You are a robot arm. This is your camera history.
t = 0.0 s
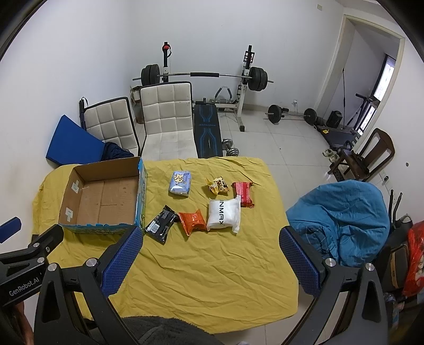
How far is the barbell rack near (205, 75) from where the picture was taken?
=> About 1.55 m.
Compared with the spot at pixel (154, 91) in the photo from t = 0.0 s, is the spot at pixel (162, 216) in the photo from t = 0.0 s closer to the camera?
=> yes
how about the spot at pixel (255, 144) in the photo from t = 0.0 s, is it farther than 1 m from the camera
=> yes
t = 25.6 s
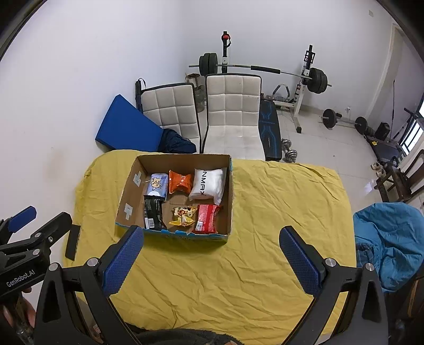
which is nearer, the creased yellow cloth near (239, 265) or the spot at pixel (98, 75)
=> That would be the creased yellow cloth near (239, 265).
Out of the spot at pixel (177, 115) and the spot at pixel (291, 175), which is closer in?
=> The spot at pixel (291, 175) is the nearer one.
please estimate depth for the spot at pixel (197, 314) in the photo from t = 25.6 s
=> Depth: 0.34 m.
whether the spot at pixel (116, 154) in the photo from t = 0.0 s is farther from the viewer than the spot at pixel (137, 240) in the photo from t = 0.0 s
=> yes
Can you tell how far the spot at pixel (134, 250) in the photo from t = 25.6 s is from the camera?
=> Maybe 0.10 m.
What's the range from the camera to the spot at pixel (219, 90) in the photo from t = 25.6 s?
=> 1.00 m or so.
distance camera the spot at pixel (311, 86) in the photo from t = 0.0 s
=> Roughly 1.92 m from the viewpoint.
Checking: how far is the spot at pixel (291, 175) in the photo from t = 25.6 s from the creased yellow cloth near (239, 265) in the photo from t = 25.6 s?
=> ~0.38 m
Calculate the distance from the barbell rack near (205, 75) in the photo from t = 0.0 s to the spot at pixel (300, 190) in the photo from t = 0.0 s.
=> I'd say 1.61 m.
